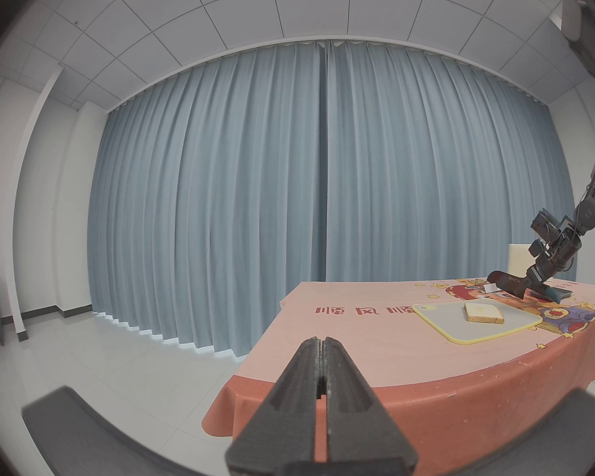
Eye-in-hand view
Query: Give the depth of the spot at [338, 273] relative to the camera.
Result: about 114.8 cm
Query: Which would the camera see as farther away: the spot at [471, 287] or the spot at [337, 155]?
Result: the spot at [337, 155]
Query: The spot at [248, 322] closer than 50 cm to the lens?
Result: nope
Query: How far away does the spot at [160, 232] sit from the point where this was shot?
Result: about 138.1 cm
